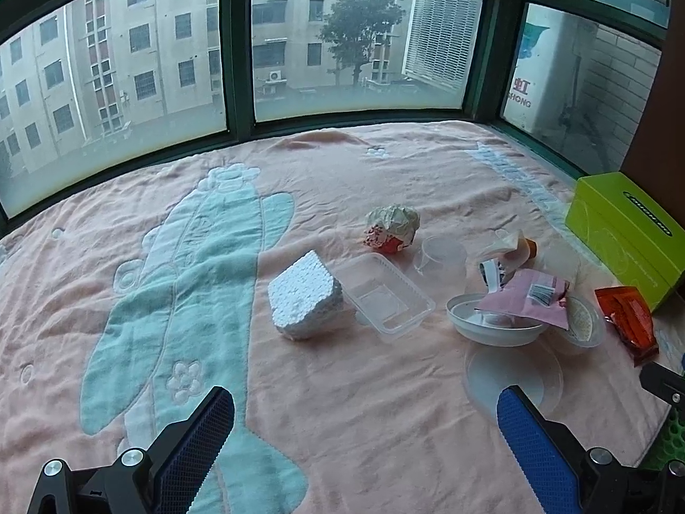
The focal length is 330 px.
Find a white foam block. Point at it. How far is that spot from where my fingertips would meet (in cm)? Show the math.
Where the fingertips would meet: at (361, 383), depth ~ 13.1 cm
White foam block: at (303, 298), depth ~ 26.2 cm
Ahead = object depth - fingertip depth = 26.2 - 13.1 = 13.1 cm
Right of the fingertips ~ -4.7 cm
Down from the fingertips ~ -3.4 cm
Total distance = sqrt(ahead**2 + right**2 + down**2) = sqrt(13.1**2 + (-4.7)**2 + (-3.4)**2) = 14.3 cm
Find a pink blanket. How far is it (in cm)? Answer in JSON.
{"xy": [364, 440], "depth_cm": 21.8}
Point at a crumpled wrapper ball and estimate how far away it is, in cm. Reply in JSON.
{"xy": [393, 227], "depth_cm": 30.9}
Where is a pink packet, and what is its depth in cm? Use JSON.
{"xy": [528, 300], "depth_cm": 24.2}
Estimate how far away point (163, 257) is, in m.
0.331
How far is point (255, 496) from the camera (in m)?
0.182
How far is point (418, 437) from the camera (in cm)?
22.1
